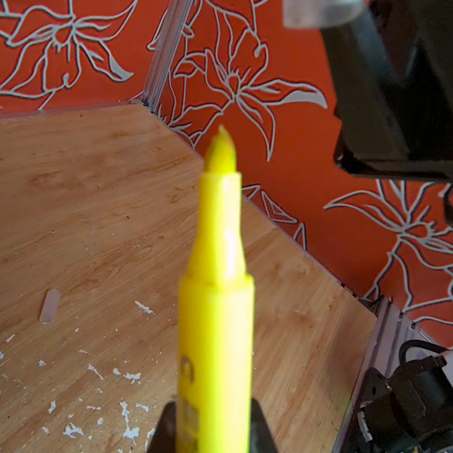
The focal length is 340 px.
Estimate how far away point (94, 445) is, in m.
0.33
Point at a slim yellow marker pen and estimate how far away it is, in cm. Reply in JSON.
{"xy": [214, 285], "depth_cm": 6.2}
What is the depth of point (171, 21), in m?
0.79
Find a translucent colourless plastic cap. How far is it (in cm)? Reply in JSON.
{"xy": [324, 1], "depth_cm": 6.5}
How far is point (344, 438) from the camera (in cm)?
45.7
